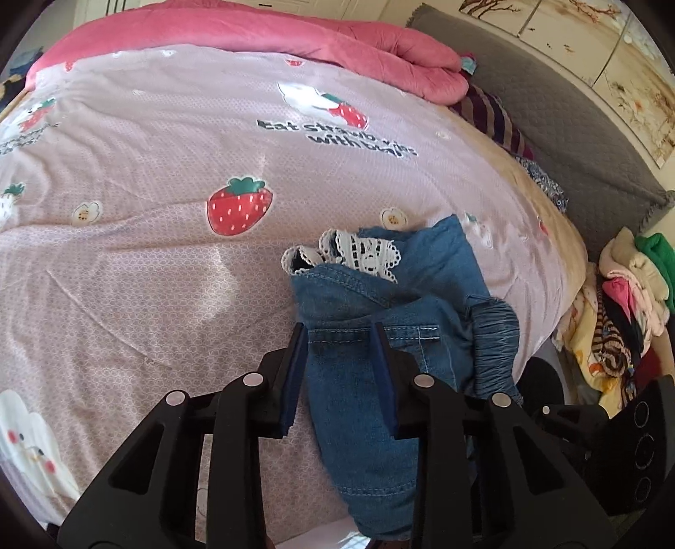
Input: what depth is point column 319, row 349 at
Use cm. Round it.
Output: Its depth is about 13cm.
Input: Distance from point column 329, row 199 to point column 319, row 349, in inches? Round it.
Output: 6in
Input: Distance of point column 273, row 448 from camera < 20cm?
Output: Yes.
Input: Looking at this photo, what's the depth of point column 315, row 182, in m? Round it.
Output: Point column 315, row 182 sits about 0.25m away.
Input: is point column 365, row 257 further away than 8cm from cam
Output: Yes.
